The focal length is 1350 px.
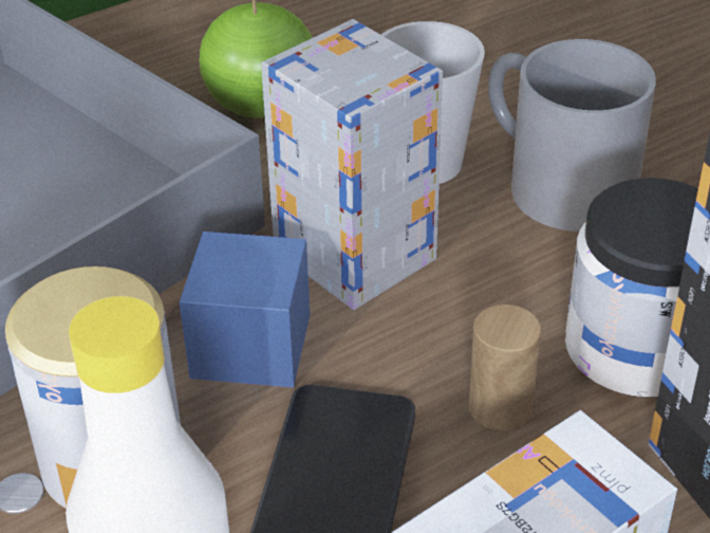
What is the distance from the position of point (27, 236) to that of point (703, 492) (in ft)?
1.435

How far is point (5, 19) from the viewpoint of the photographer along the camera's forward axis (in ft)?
3.152

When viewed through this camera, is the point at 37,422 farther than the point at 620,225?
No

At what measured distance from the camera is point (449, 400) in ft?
2.431

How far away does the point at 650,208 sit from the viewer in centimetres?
71.1

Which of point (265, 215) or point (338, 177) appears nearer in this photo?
point (338, 177)

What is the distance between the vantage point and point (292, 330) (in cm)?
72.7

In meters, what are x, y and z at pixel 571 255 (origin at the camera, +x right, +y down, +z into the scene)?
(0.134, -0.007, 0.831)

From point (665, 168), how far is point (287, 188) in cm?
26.9

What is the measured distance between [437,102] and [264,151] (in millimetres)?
198

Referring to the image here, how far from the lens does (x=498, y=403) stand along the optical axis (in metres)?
0.709

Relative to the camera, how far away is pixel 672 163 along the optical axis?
0.900 meters

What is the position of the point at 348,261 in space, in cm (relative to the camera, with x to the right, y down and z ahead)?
(-0.4, -0.3, 77.4)

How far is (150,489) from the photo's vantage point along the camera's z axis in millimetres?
482

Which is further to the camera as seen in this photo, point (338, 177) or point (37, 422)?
point (338, 177)

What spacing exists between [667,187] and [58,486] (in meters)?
0.354

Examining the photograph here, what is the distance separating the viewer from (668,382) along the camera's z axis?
0.675 meters

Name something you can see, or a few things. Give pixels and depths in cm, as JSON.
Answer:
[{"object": "jar", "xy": [629, 282], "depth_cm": 69.1}, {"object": "box", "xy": [354, 158], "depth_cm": 72.4}, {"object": "cylinder", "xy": [504, 366], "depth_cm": 69.1}, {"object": "coin", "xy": [18, 493], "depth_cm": 69.4}]
